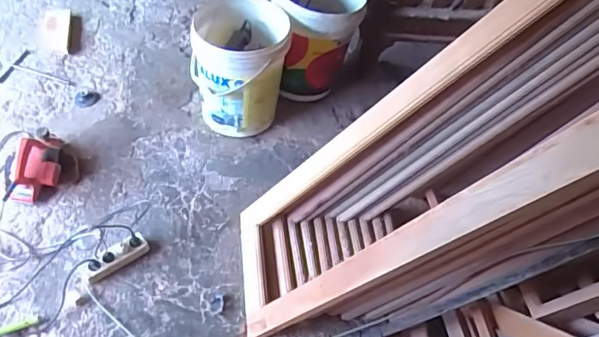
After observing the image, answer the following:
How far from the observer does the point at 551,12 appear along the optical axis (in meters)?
0.946

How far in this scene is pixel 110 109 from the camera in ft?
5.428

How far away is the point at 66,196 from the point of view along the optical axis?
1.439 meters

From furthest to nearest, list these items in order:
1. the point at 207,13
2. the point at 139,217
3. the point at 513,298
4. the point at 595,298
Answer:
the point at 207,13, the point at 139,217, the point at 513,298, the point at 595,298

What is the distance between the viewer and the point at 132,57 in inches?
73.20

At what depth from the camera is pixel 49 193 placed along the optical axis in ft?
4.698

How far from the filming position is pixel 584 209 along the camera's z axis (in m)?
0.983

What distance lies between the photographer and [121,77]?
1.808 meters

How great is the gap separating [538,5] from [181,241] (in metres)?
1.030

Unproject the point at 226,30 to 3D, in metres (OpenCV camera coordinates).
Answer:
(-0.257, -0.466, 1.640)

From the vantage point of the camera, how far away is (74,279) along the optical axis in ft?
4.131

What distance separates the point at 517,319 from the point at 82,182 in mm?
1274

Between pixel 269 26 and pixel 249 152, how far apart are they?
42.4 cm

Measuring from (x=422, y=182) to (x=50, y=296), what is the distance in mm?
1068

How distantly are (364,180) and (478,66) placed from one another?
0.410m

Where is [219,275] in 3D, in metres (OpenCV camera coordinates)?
(-0.237, 0.310, 1.354)

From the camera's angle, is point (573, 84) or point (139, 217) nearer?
point (573, 84)

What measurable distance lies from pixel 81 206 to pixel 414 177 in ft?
3.267

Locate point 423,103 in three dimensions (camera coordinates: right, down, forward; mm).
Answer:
(256, -137, 1096)

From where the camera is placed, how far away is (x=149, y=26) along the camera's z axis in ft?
6.569

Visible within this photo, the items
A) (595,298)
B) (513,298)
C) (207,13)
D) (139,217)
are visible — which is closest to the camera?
(595,298)

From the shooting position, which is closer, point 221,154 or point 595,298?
point 595,298
